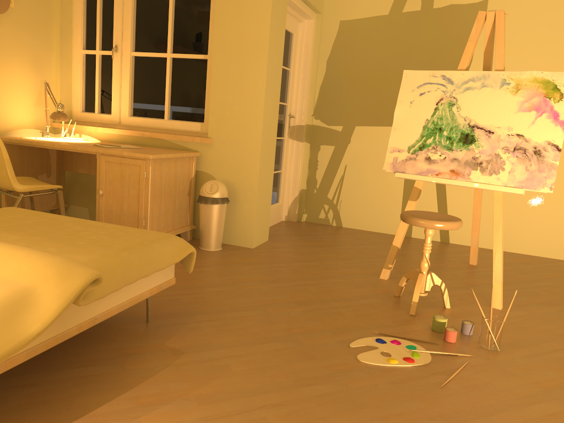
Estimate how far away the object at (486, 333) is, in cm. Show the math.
Opposite edges: (494, 314), (491, 350)
Physical size ≈ 17.9 cm
Size in pixels = √((494 - 491)² + (350 - 314)²) = 36 px
Focal length ≈ 490 px
Distance = focal length · physical size / size in pixels = 490 · 17.9 / 36 = 243.6 cm
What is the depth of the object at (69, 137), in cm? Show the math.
Opposite edges: (59, 139), (84, 139)
Physical size ≈ 21.1 cm
Size in pixels = 84 - 59 = 25 px
Distance = focal length · physical size / size in pixels = 490 · 21.1 / 25 = 413.6 cm
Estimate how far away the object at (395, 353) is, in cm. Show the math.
Opposite edges: (349, 345), (425, 349)
Physical size ≈ 35.5 cm
Size in pixels = √((425 - 349)² + (349 - 345)²) = 76 px
Distance = focal length · physical size / size in pixels = 490 · 35.5 / 76 = 228.9 cm
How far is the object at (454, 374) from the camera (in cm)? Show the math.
Opposite edges: (441, 386), (468, 361)
Physical size ≈ 15.9 cm
Size in pixels = √((468 - 441)² + (386 - 361)²) = 37 px
Distance = focal length · physical size / size in pixels = 490 · 15.9 / 37 = 210.6 cm
